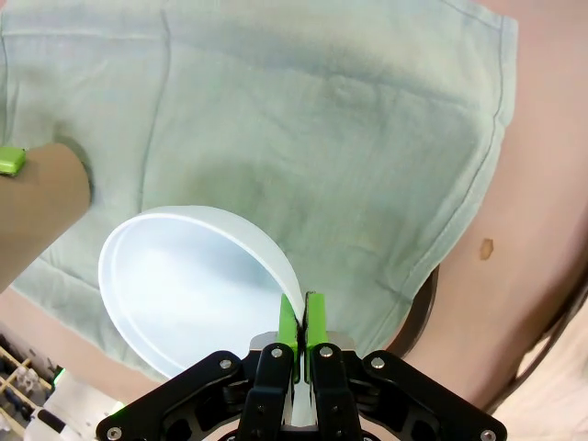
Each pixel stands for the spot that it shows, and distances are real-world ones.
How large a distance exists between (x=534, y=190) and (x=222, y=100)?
203 mm

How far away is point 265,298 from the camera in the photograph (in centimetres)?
17.3

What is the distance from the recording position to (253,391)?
87 millimetres

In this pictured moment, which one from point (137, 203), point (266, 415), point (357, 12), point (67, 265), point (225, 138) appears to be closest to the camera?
point (266, 415)

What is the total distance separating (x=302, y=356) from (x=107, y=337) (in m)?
0.235

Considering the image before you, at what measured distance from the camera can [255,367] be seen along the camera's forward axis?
0.337 feet

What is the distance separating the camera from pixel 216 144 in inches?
7.69

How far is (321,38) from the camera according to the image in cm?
15.4

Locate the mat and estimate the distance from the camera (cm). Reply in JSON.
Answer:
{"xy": [322, 120], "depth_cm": 17.6}

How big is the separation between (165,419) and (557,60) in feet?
0.860

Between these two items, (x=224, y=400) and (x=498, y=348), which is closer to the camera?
(x=224, y=400)

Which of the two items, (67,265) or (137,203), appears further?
(67,265)

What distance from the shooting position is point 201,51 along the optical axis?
6.66 inches

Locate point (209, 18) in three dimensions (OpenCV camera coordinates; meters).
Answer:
(-0.049, -0.115, 0.155)

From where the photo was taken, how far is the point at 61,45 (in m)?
0.178

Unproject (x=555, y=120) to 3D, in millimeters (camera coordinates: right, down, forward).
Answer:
(161, -67, 158)

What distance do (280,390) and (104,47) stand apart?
22.8 cm

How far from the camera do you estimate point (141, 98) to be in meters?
0.190
